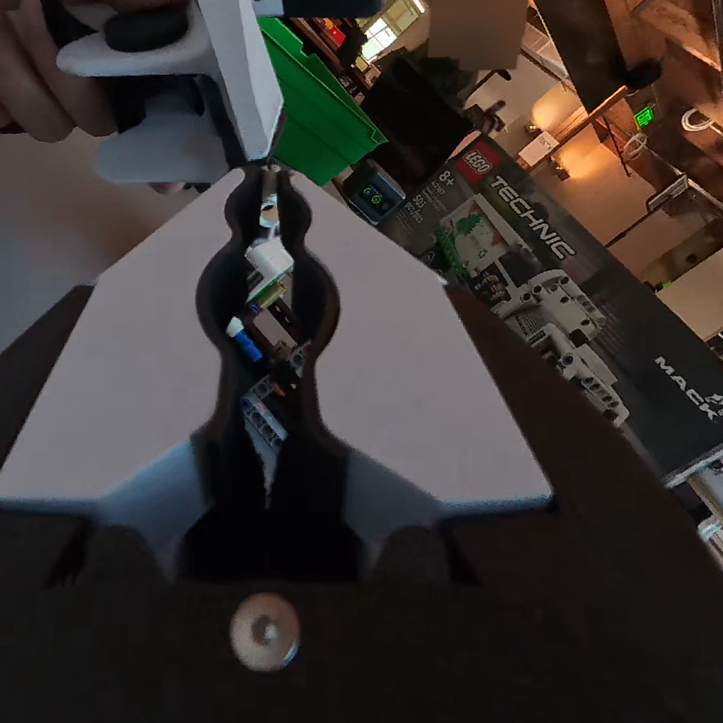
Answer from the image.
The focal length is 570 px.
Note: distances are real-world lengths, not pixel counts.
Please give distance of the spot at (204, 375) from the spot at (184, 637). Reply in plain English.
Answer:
The Euclidean distance from the spot at (204, 375) to the spot at (184, 637) measures 3.4 centimetres.
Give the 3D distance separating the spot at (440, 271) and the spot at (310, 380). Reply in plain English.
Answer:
As the crow flies, the spot at (440, 271) to the spot at (310, 380) is 55.1 centimetres.
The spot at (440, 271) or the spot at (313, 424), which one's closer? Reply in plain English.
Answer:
Checking the spot at (313, 424) against the spot at (440, 271), the one with less depth is the spot at (313, 424).
